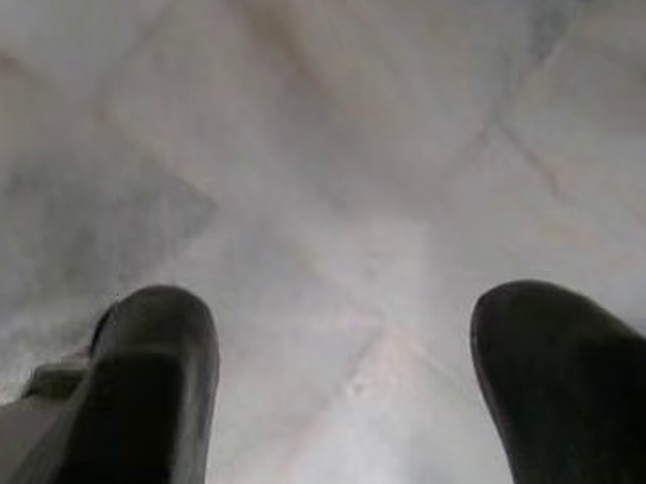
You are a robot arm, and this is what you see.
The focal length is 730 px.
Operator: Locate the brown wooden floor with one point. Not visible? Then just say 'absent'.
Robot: absent
Operator: What distance separates the point at (x=164, y=244) from the camera? Tell me briefly.
Robot: Maybe 603 mm.
Operator: Give me the range from the camera to the floor located at (x=270, y=104). Tell me briefly. Not visible? Then just say 'absent'.
Robot: Maybe 601 mm.
